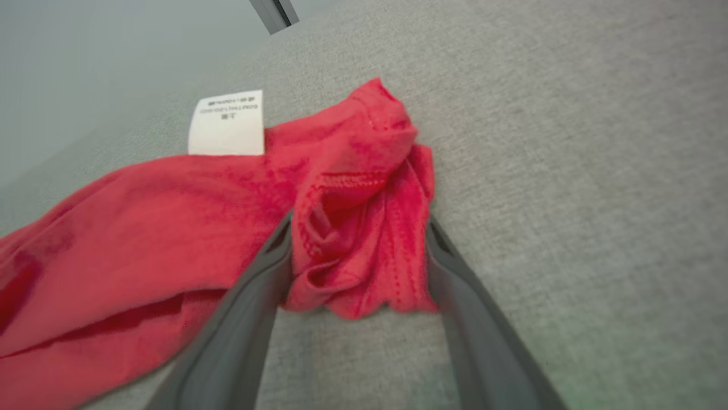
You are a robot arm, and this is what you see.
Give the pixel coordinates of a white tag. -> (226, 123)
